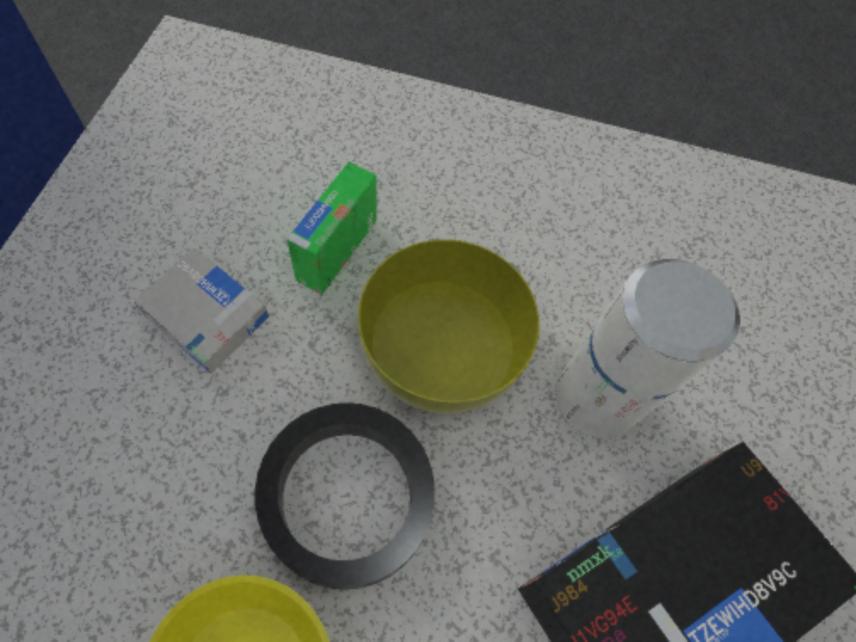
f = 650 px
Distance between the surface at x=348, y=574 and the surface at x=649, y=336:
20cm
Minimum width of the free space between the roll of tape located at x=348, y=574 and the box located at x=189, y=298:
7cm
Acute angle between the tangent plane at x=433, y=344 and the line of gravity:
90°
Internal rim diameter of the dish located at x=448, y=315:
11cm
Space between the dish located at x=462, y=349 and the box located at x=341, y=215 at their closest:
3cm
